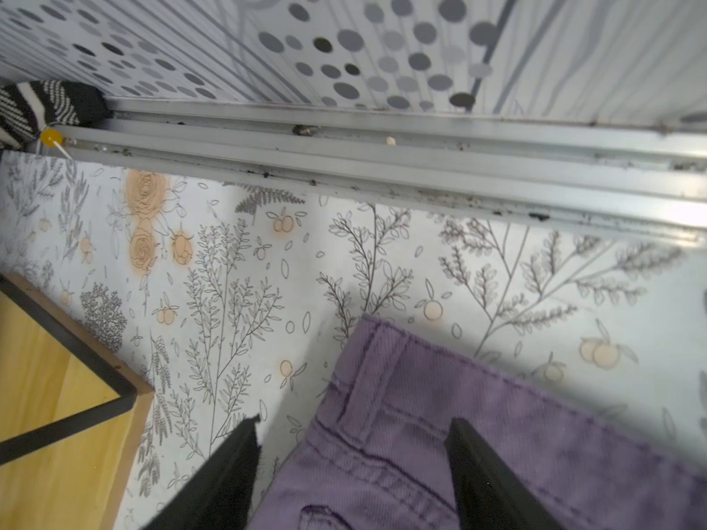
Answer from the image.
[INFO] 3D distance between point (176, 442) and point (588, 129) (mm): 310
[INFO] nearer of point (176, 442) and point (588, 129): point (588, 129)
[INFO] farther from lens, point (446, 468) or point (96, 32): point (96, 32)
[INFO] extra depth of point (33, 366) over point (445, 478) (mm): 110
